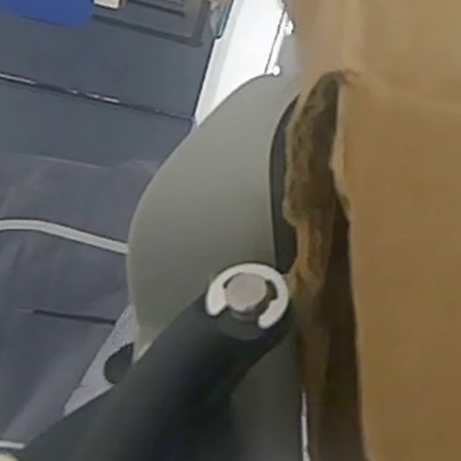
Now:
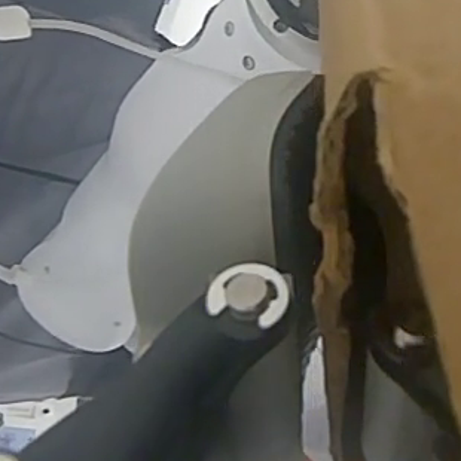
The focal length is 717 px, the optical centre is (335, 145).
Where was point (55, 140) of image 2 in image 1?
[96, 283]
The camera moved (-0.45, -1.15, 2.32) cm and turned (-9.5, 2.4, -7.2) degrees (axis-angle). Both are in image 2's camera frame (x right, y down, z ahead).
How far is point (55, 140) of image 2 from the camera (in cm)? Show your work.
Match in image 1: (96, 283)
Lens distortion: small
With the camera's turn undone = (96, 283) rotated by (9.5, -2.4, 7.2) degrees = (58, 131)
Disparity in y = 131 − 140 = -9 px, too small to triangulate
Depth by eye ≈ 77.6 cm
